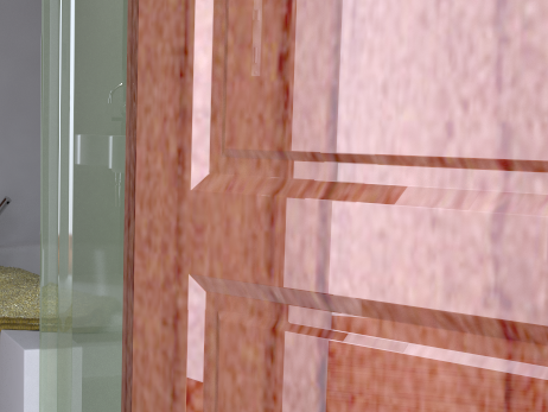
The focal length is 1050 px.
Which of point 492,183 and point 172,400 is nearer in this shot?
point 492,183

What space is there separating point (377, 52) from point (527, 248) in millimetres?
226

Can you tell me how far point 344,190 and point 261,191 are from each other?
98mm

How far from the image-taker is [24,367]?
2.06 meters

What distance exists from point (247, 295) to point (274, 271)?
5 cm

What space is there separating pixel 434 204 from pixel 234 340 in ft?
0.91

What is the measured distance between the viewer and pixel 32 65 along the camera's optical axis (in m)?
3.79

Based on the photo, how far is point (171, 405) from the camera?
3.73 ft

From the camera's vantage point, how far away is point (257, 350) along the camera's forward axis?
106cm

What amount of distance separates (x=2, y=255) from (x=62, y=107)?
1642 millimetres

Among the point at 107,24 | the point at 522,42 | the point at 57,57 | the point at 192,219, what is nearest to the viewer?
the point at 522,42

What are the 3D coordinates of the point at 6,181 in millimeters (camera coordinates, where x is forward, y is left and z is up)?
(3775, 968, 90)

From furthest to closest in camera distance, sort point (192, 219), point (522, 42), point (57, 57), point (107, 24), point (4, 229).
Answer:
1. point (4, 229)
2. point (57, 57)
3. point (107, 24)
4. point (192, 219)
5. point (522, 42)

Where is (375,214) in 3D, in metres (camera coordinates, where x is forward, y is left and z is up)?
(0.97, -0.09, -0.01)

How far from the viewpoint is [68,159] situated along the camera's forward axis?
1.98 meters

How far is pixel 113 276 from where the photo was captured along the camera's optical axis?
173 centimetres

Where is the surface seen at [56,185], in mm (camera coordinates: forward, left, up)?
(2044, 426, 39)

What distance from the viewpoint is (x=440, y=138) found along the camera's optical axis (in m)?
0.93

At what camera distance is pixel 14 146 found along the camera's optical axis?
3.78 meters

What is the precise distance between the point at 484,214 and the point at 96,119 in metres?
1.04

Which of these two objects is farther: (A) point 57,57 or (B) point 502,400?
(A) point 57,57

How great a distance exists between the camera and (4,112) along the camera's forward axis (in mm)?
3756

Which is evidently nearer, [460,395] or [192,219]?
[460,395]
